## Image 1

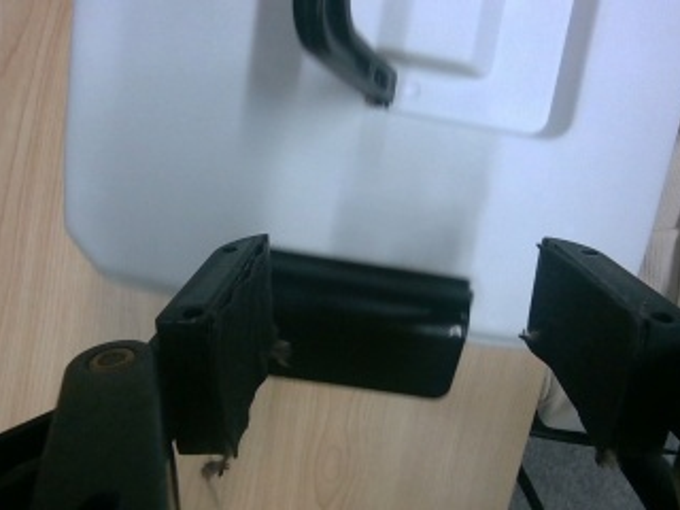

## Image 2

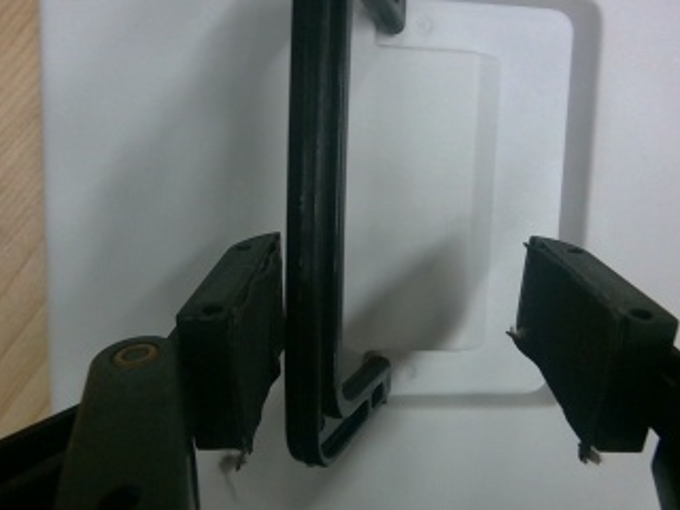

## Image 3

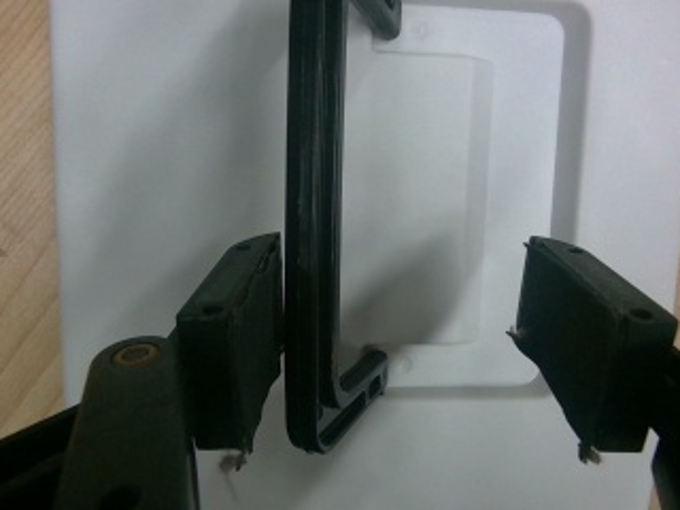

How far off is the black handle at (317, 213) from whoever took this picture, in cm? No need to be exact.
about 8 centimeters

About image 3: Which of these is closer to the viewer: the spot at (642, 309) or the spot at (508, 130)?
the spot at (642, 309)

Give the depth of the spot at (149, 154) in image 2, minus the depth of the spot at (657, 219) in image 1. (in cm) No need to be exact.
-17 centimeters

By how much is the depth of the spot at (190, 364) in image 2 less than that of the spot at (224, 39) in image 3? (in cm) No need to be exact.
7 centimeters

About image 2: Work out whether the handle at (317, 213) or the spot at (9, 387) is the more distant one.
the spot at (9, 387)

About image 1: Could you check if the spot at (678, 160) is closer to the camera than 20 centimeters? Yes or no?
no

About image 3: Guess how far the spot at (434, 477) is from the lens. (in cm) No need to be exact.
about 15 centimeters

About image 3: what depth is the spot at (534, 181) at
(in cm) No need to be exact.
about 14 centimeters

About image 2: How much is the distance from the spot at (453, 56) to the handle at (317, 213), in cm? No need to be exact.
about 9 centimeters

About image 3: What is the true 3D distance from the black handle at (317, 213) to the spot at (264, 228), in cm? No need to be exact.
about 6 centimeters

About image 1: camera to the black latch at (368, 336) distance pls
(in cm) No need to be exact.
about 13 centimeters

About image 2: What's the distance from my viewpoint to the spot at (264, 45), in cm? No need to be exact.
about 14 centimeters

